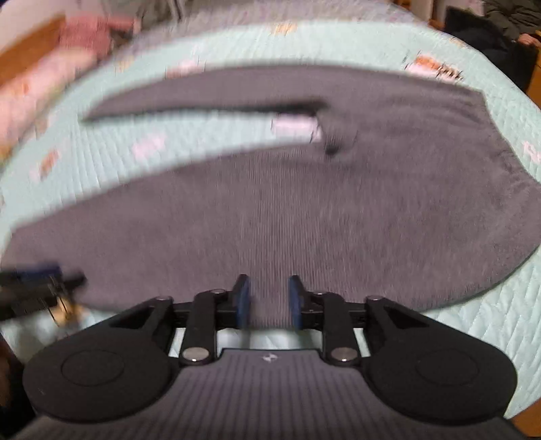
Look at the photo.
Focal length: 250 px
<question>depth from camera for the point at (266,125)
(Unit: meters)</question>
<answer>0.294</answer>
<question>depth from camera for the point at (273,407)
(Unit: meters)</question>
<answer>0.041</answer>
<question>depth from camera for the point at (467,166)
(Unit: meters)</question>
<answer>0.212</answer>
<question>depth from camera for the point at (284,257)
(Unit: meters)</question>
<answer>0.187</answer>
